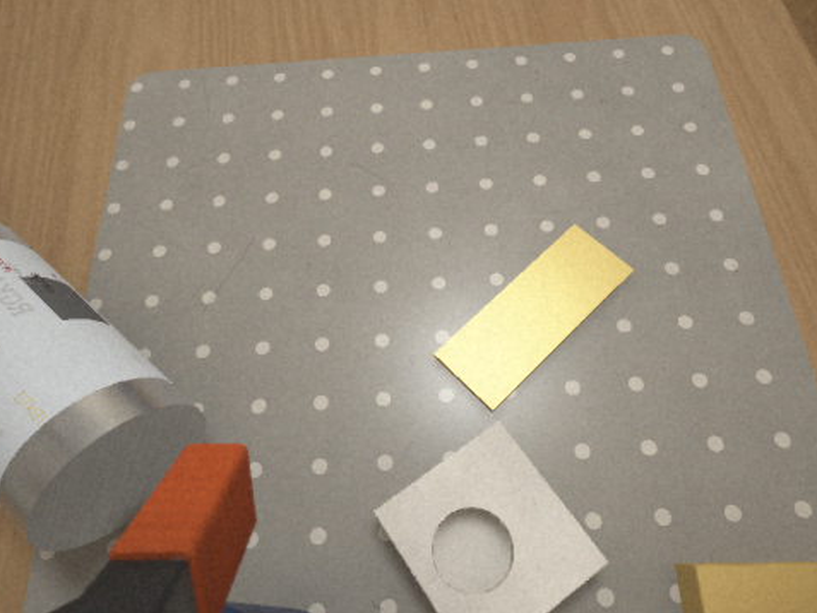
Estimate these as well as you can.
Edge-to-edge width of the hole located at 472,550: 29 millimeters
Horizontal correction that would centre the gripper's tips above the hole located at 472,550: 15 millimeters
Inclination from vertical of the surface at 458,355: 90°
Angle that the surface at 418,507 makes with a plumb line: 90°
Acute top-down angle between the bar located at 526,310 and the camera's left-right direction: 43°
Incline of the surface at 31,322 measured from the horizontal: 35°
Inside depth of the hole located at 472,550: 10 millimeters
